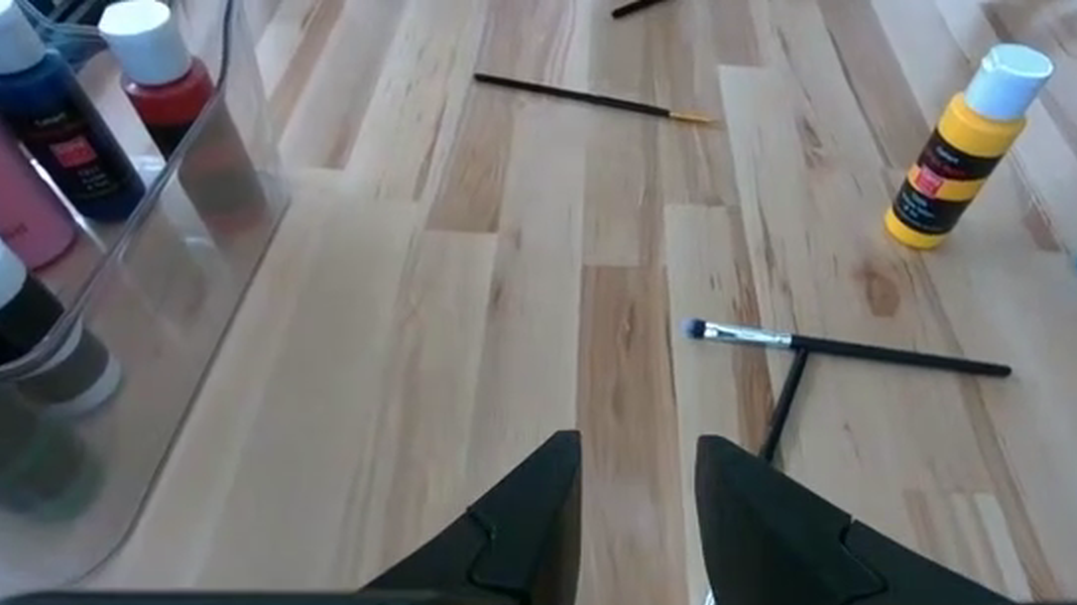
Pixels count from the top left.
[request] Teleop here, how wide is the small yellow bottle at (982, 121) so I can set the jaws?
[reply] 3.1 centimetres
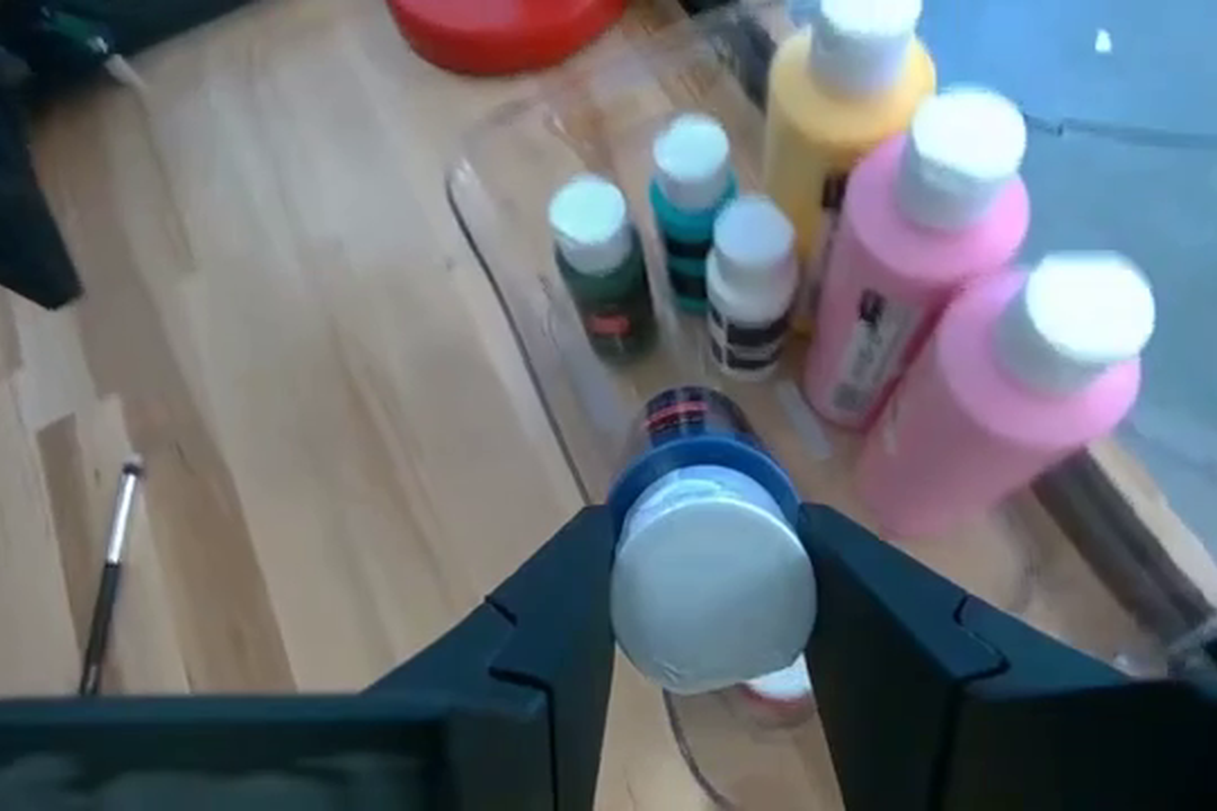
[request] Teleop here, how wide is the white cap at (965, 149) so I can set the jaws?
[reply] 2.6 centimetres
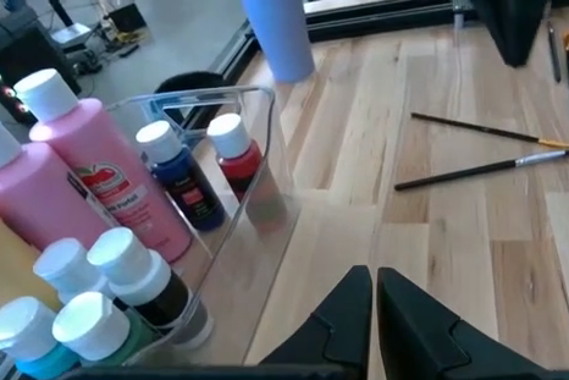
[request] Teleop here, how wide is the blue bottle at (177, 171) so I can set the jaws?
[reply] 3.2 centimetres
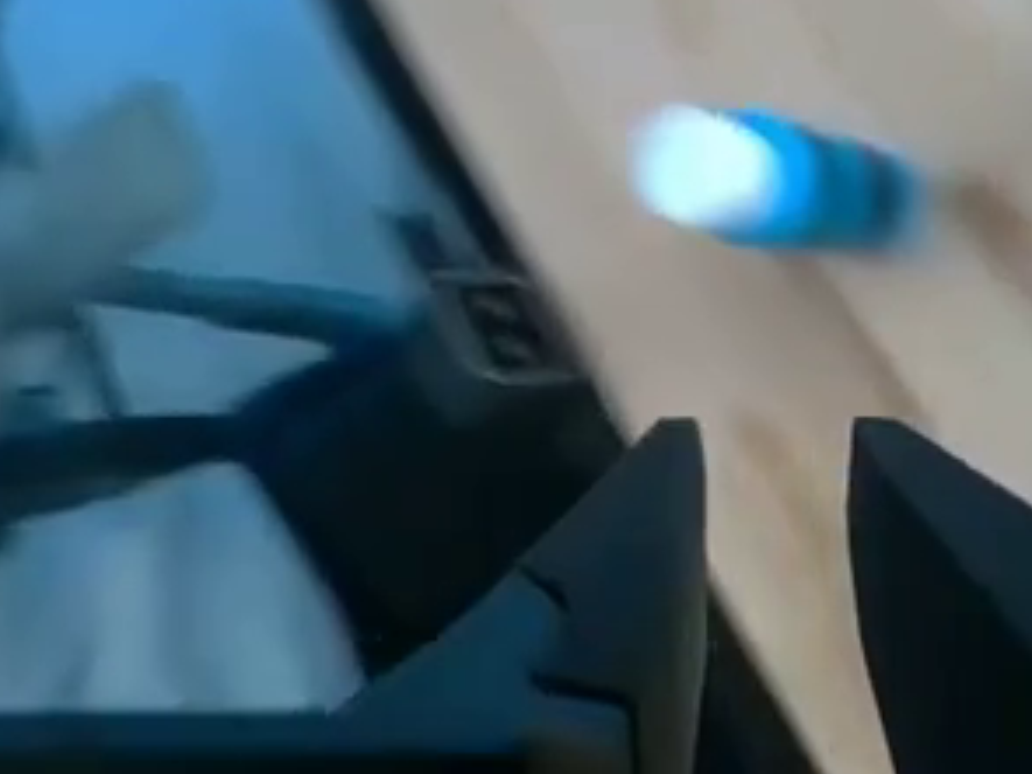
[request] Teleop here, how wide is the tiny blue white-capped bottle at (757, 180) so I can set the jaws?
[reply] 3.3 centimetres
